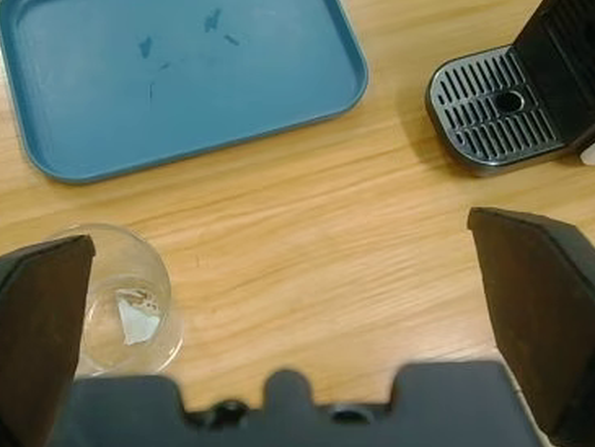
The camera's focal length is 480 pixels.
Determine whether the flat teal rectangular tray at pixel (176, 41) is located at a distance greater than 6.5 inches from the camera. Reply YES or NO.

YES

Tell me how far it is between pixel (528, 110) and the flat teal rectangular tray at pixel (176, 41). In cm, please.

25

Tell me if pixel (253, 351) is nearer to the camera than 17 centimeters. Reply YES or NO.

NO

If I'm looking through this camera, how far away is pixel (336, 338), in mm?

295

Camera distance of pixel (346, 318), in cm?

30

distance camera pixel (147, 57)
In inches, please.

14

